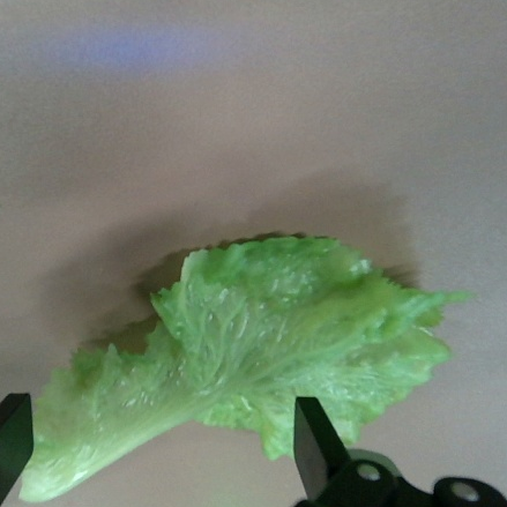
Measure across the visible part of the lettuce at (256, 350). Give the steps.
True size ~ 13.9 cm
Endpoints: (43, 390), (440, 317)
Size in the image = sqrt((440 - 43)**2 + (390 - 317)**2) = 404 px
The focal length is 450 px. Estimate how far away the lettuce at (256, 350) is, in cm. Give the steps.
Depth = focal length * true size / size in the image = 450 * 13.9 / 404 = 15.5 cm
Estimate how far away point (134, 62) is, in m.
0.115
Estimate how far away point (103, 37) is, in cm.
11.1
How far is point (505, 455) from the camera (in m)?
0.246
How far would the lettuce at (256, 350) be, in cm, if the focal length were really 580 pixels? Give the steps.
Depth = focal length * true size / size in the image = 580 * 13.9 / 404 = 20.0 cm
